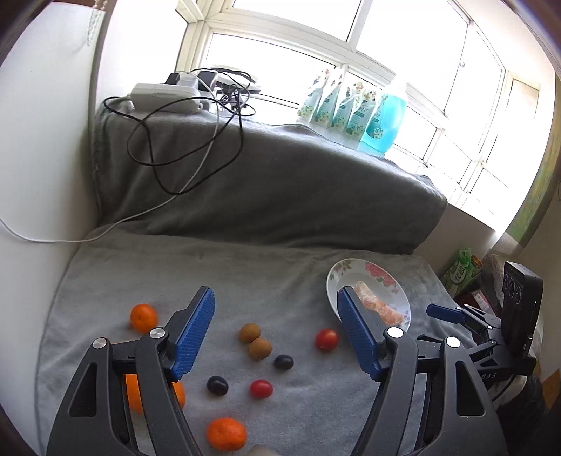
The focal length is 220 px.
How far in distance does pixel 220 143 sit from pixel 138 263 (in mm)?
220

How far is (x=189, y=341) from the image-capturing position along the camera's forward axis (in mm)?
76

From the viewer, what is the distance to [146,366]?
0.053 m

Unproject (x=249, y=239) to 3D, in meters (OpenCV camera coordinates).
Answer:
(-0.052, 0.013, 0.412)

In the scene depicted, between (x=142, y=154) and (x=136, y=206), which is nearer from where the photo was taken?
(x=142, y=154)

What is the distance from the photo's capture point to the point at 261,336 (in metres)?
0.260

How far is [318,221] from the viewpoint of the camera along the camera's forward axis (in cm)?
42.4

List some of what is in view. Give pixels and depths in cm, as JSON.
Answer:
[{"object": "power strip", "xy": [165, 96], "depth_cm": 25.8}]

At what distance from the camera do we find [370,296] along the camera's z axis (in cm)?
32.4

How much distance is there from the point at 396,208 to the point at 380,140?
0.355 meters

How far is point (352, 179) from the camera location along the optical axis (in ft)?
1.227

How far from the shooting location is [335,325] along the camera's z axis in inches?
11.88

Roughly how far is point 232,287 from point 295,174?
0.676ft

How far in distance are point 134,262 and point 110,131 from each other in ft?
0.690

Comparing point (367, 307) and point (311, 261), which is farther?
point (311, 261)

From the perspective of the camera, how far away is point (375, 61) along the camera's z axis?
2.546 ft

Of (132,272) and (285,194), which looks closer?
(132,272)

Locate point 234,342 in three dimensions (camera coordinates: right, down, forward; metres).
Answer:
(-0.053, 0.138, 0.243)
